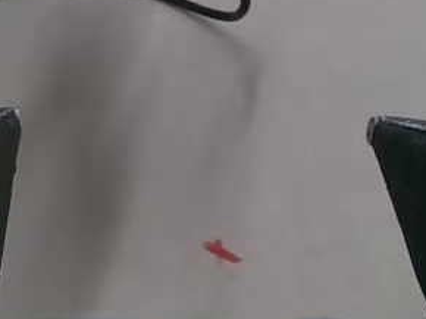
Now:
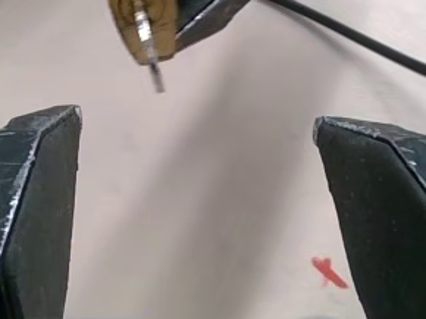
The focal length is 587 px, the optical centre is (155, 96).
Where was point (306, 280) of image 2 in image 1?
[200, 263]
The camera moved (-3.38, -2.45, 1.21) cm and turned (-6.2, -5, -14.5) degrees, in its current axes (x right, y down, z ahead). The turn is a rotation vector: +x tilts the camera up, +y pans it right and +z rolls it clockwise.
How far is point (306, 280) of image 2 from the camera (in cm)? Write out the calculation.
Same point in image 1: (200, 263)
Lens distortion: small
With the camera's turn undone = (200, 263) rotated by (6.2, 5, 14.5) degrees = (215, 210)
Disparity in x = 215 - 306 = -91 px
Pixels from centre = 215 - 155 = 60 px
Depth = (focal length * move right - pixels from centre * move ahead) / disparity = (587 * (-3.38) - 60 * 1.21) / (-91) = (-1984.06 - 72.6) / (-91) = -2056.66 / (-91) = 22.6 cm
